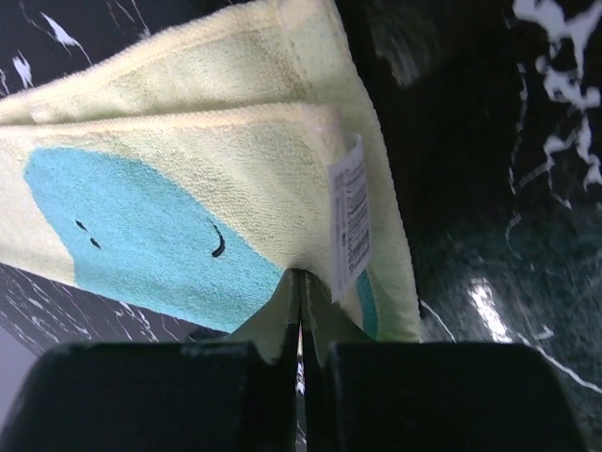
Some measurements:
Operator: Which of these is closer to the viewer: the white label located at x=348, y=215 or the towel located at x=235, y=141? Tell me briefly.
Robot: The white label, by the look of it.
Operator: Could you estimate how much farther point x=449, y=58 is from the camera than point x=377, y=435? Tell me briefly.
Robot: Close to 5 centimeters.
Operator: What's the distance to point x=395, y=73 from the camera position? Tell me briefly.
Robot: Estimated at 9 centimeters.
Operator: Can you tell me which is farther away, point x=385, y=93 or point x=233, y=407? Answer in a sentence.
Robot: Point x=385, y=93, it's more distant.
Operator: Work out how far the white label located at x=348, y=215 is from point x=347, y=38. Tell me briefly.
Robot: Around 4 centimeters, point to point.
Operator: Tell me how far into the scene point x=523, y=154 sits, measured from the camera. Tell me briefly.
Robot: About 9 centimeters from the camera.
